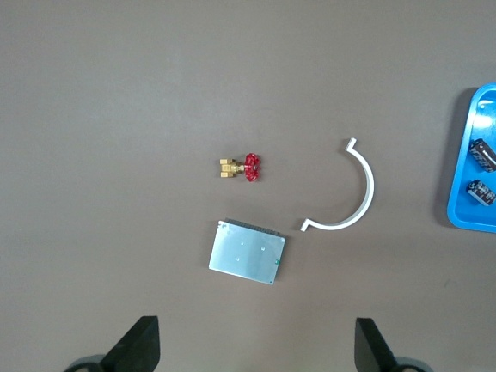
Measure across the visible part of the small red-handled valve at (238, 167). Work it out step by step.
Physical size ≈ 7.5 cm
Endpoints: (220, 167), (260, 167)
Apparent size = 260 - 220 = 40 px
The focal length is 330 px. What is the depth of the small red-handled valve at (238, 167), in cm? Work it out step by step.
Depth = focal length × physical size / apparent size = 330 × 7.5 / 40 = 61.9 cm
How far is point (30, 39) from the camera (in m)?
0.613
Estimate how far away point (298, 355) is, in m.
0.713
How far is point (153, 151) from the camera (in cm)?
64.4
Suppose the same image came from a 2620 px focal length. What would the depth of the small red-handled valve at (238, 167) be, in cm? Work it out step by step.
Depth = focal length × physical size / apparent size = 2620 × 7.5 / 40 = 491.2 cm
